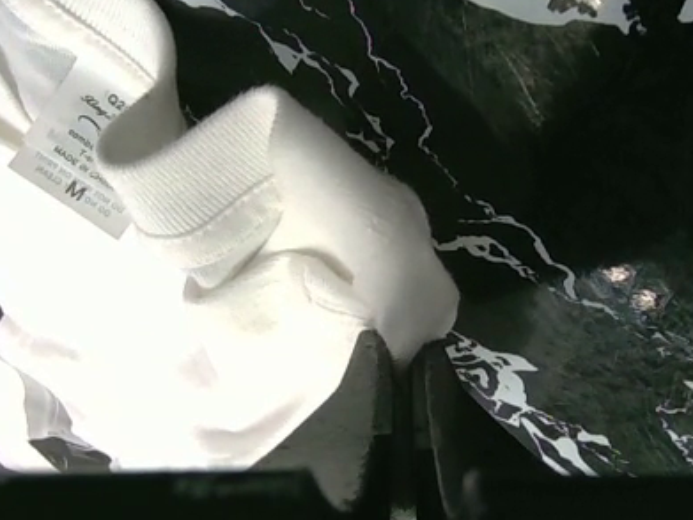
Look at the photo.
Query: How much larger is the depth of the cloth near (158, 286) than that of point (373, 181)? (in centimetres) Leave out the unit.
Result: 8.5
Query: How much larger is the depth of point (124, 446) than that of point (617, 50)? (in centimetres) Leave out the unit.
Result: 25.1
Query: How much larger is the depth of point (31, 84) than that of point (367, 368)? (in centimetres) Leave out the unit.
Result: 5.6
